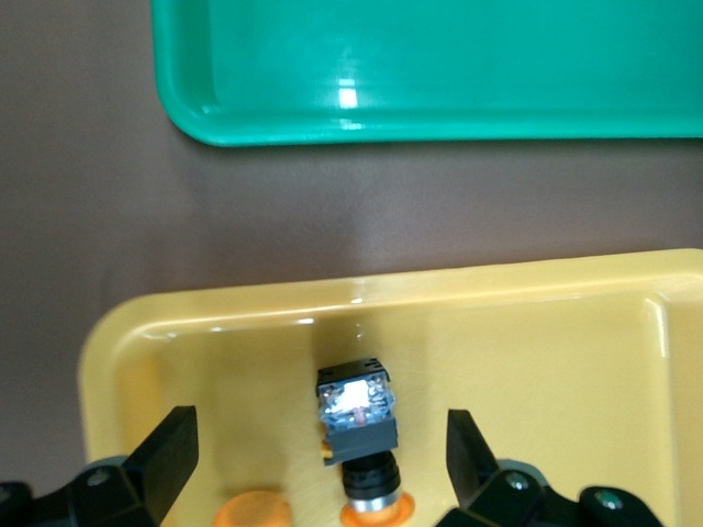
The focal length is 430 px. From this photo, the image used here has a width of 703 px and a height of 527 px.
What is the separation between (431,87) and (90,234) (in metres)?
0.189

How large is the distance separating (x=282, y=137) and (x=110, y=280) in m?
0.113

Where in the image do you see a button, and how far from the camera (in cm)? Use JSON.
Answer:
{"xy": [356, 415], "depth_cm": 20.2}

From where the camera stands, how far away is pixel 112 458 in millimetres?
183

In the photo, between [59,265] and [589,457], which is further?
[589,457]

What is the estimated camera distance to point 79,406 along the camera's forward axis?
0.701 feet

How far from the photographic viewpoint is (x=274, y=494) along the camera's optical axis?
8.71 inches

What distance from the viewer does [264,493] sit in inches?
8.70

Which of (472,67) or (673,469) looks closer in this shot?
(472,67)

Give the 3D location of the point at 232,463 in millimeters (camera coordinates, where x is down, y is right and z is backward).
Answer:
(106, -65, -224)

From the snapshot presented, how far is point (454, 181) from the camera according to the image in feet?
0.746

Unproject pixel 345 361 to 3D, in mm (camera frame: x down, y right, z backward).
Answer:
(52, -5, -227)

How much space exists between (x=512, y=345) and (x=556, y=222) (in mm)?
72

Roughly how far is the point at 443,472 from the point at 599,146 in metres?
0.202

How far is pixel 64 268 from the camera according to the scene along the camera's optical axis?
21.0 centimetres

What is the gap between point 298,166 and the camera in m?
0.219

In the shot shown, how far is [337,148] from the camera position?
0.724ft
